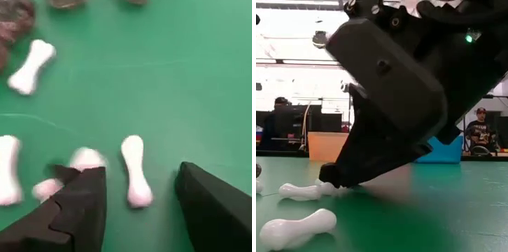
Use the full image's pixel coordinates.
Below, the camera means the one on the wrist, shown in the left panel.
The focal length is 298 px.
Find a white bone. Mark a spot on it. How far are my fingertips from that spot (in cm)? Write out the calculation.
Where the fingertips would meet: pixel (146, 175), depth ≈ 10.9 cm
White bone: pixel (134, 171), depth ≈ 10.6 cm
Ahead = object depth - fingertip depth = 10.6 - 10.9 = -0.3 cm
Right of the fingertips ≈ -0.4 cm
Down from the fingertips ≈ -0.2 cm
Straight-line distance = sqrt(ahead^2 + right^2 + down^2) = sqrt((-0.3)^2 + (-0.4)^2 + (-0.2)^2) = 0.5 cm
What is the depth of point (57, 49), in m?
0.128
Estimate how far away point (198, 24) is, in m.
0.133
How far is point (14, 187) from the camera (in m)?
0.105
